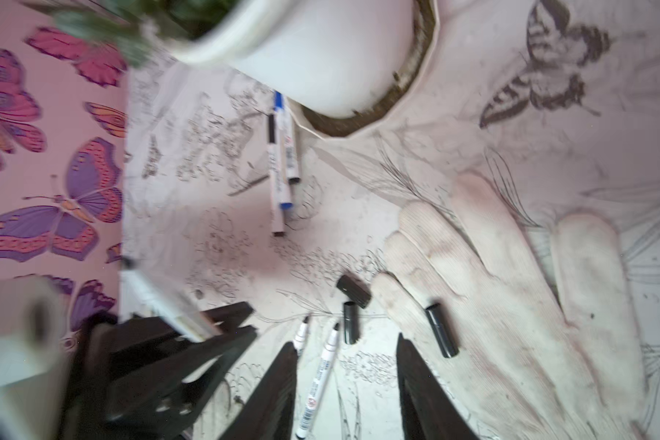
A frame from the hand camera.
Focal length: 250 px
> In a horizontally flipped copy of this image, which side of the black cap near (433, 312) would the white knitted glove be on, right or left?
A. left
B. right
A
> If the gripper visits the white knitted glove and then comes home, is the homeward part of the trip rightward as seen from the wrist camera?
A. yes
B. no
B
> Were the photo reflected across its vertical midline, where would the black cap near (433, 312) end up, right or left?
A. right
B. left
B
